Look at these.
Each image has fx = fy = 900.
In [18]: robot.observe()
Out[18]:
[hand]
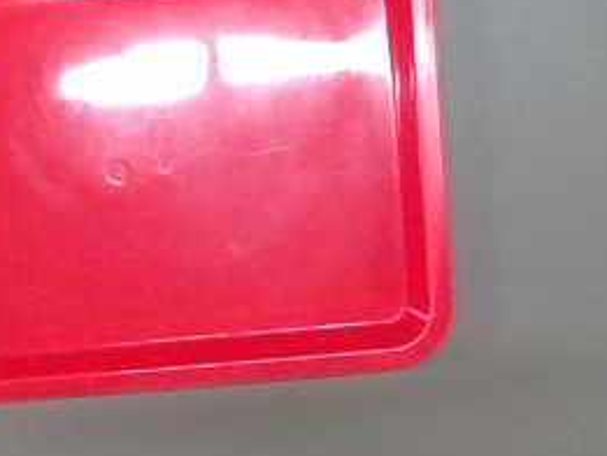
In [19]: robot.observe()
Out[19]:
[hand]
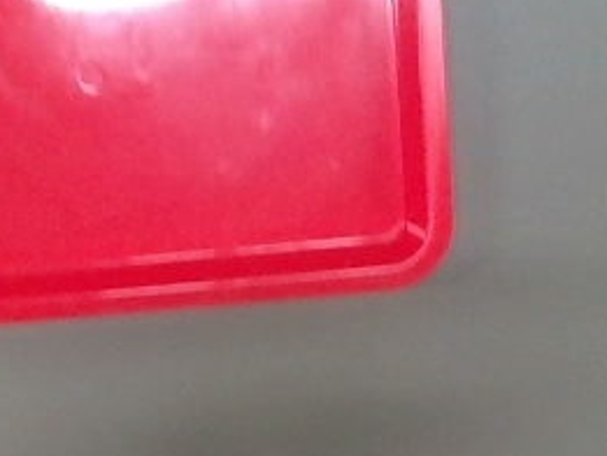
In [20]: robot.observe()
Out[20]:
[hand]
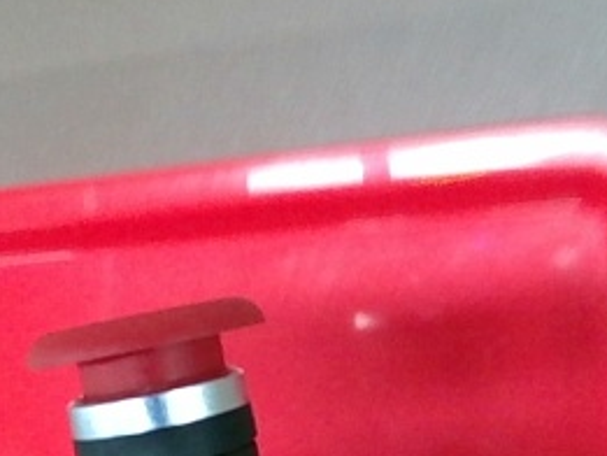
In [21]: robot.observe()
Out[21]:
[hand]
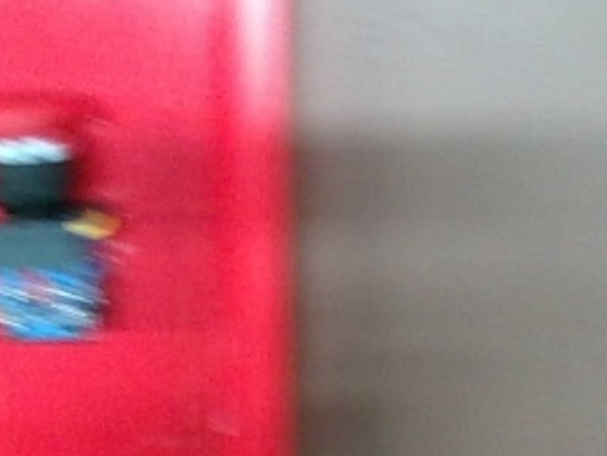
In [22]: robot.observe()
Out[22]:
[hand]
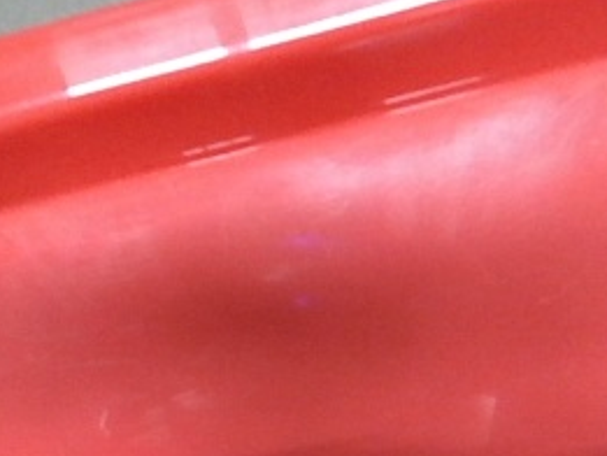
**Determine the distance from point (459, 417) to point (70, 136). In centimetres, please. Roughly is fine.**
9 cm

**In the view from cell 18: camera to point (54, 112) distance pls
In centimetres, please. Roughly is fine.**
56 cm

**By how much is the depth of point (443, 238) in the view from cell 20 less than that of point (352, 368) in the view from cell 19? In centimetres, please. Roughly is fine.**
25 cm

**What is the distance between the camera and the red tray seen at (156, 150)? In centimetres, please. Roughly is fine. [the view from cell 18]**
56 cm

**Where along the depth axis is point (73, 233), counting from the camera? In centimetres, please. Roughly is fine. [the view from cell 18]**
56 cm

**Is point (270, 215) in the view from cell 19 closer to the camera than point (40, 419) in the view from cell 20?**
No

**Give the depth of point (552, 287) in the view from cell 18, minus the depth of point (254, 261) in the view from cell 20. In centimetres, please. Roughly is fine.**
25 cm

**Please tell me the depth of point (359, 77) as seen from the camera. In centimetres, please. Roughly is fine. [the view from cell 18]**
56 cm

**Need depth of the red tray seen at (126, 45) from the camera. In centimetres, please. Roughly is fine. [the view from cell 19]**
52 cm

